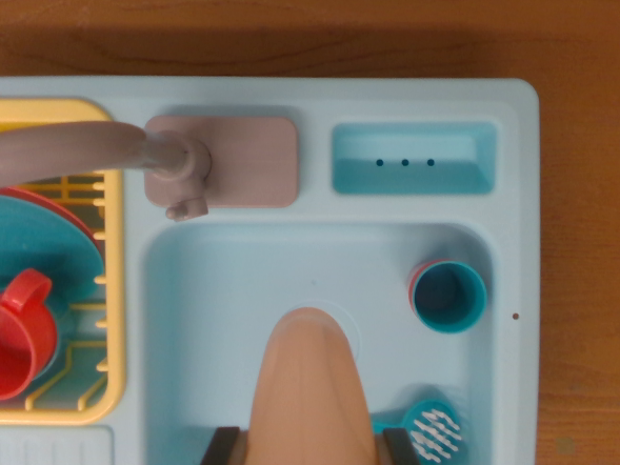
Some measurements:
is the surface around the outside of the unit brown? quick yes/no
yes
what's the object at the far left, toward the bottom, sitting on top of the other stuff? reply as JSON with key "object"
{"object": "red cup"}
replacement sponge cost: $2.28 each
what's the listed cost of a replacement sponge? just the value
$2.28 each
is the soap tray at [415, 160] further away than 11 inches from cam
Yes
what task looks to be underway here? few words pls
handling toy dishes at a sink
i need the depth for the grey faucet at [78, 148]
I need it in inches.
8.3 inches
